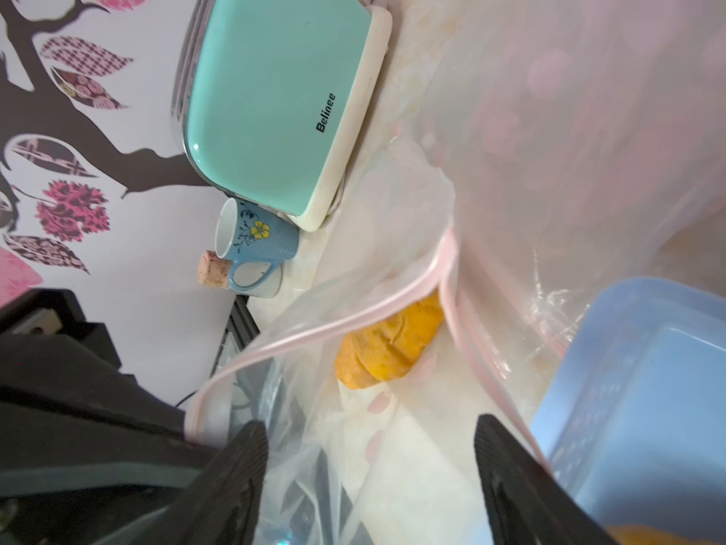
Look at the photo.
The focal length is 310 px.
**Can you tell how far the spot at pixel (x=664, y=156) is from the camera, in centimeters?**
17.1 centimeters.

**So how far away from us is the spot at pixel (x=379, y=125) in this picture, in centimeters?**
37.3 centimeters.

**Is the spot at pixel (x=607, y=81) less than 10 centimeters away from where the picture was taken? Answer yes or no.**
No.

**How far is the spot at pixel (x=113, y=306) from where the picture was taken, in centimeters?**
53.3 centimeters.

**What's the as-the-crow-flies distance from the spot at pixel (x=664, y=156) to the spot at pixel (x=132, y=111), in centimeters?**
59.6 centimeters.

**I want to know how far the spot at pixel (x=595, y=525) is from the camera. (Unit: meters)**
0.058 meters.

